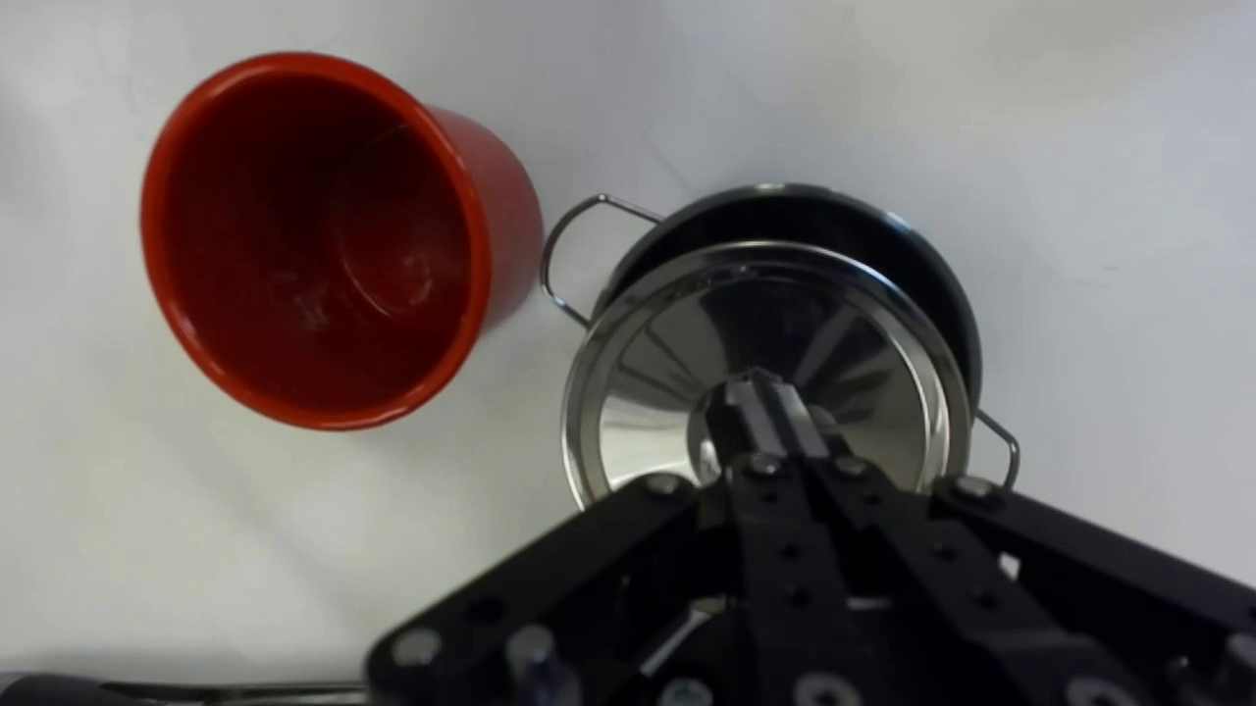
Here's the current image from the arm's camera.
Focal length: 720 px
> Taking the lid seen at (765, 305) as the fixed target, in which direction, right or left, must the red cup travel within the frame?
Right
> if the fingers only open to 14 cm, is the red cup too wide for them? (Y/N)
N
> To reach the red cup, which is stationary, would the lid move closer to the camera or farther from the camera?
Farther
